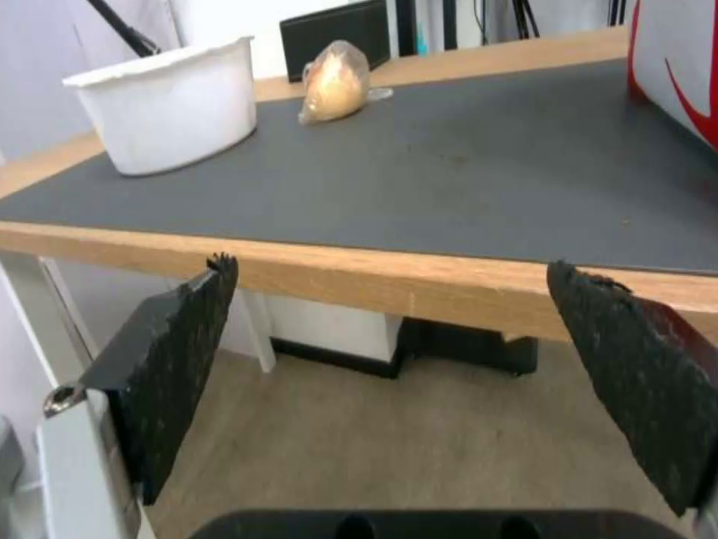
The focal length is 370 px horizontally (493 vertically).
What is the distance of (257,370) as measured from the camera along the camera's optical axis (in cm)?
145.7

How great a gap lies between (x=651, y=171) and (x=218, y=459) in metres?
1.280

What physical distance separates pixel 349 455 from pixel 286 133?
0.861 m

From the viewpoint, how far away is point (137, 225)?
0.358 m

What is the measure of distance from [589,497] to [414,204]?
963 mm

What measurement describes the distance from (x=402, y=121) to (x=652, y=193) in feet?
0.886

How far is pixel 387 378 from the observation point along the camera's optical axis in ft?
4.288

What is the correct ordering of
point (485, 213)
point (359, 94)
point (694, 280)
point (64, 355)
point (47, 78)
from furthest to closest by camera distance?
point (47, 78), point (64, 355), point (359, 94), point (485, 213), point (694, 280)

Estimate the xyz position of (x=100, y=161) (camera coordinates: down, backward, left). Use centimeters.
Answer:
(-13.1, -59.0, 41.7)

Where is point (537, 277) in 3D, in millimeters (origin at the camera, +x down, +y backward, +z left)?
(3, -187, -91)

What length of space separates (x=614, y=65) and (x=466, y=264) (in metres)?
0.399

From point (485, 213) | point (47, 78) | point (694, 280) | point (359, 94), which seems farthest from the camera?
point (47, 78)

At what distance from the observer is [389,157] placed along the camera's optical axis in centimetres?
36.0

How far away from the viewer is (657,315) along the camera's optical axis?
0.280ft

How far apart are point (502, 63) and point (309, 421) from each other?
1.001 metres

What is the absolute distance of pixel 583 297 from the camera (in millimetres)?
104

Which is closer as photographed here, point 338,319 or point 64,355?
point 64,355

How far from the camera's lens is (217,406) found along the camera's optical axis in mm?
1363

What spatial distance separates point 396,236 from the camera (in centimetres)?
24.6

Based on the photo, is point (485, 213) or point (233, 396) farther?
point (233, 396)

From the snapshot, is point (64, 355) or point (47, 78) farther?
point (47, 78)

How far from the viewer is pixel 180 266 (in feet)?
1.034

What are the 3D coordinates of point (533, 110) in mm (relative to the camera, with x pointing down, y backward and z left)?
(-125, -384, -184)
